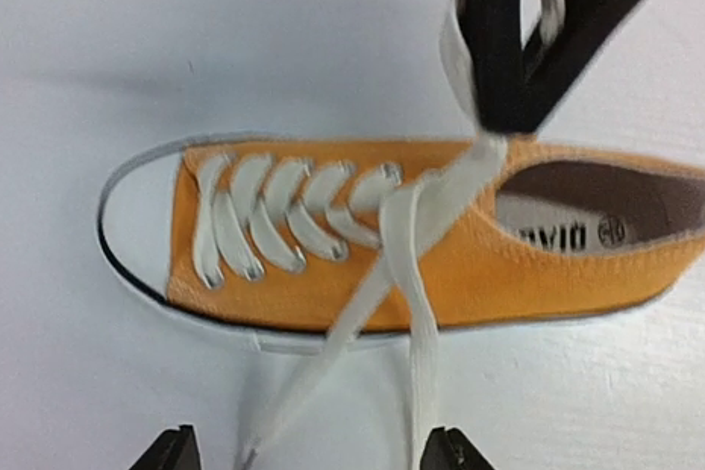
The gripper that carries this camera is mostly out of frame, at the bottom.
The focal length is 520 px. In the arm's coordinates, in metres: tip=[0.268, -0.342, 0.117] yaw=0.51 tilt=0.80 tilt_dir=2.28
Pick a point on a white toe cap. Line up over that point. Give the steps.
White toe cap: pixel (137, 209)
Where the gripper would land: (378, 403)
Offset right in the picture ≈ -0.090 m
Offset up in the picture ≈ 0.076 m
Picture right, in the arm's axes = (cos(yaw), sin(yaw)) = (cos(0.51), sin(0.51)) = (0.873, 0.488)
Picture up, in the arm's axes = (-sin(yaw), cos(yaw)) = (-0.488, 0.873)
Move = offset right × picture right + offset up × picture up = -0.090 × (0.873, 0.488) + 0.076 × (-0.488, 0.873) = (-0.116, 0.022) m
Goal = tip + move = (0.268, -0.342) + (-0.116, 0.022) = (0.152, -0.320) m
Distance to move = √((-0.116)² + 0.022²) = 0.118 m
Lined up already (within 0.02 m)? 0.118 ≥ 0.02, so no
